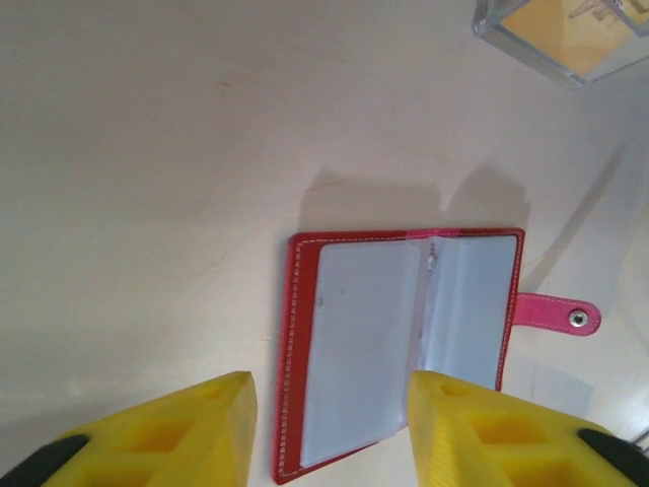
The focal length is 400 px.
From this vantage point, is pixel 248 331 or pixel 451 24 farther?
pixel 451 24

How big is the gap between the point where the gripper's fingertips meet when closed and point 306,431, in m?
0.081

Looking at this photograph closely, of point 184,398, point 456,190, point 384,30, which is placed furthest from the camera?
point 456,190

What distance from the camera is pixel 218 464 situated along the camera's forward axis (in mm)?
68

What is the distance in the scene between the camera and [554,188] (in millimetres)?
249

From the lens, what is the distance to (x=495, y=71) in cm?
19.6

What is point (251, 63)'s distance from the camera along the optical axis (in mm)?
127

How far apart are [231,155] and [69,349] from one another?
0.074m

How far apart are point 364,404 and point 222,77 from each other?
0.143 meters

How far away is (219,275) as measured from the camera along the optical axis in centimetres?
13.4

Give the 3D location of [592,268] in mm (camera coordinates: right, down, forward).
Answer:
(207, 20, 305)

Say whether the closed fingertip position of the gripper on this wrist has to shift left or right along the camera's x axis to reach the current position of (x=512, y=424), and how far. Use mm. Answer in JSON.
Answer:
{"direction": "right", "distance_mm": 32}

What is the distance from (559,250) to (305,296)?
206mm

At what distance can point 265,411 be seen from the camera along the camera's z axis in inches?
6.13

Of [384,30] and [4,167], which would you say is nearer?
[4,167]

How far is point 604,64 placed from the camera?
22.2 cm

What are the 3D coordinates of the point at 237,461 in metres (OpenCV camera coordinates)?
(-0.018, 0.044, 0.080)

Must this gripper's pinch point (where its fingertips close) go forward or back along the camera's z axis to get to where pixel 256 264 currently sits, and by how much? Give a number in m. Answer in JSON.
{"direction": "forward", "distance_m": 0.048}

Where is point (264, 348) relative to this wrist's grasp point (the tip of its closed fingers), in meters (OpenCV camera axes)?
(-0.024, 0.005, 0.056)

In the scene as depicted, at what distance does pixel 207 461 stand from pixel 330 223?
105mm

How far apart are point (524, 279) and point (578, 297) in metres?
0.087

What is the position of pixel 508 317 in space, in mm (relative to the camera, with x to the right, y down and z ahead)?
(106, 43, 230)

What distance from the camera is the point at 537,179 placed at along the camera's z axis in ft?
0.777

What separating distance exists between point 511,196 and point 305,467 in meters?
0.176

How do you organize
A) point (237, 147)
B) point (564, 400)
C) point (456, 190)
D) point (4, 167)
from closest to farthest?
point (4, 167), point (237, 147), point (456, 190), point (564, 400)

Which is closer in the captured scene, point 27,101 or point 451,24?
point 27,101

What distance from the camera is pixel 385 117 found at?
16.2cm
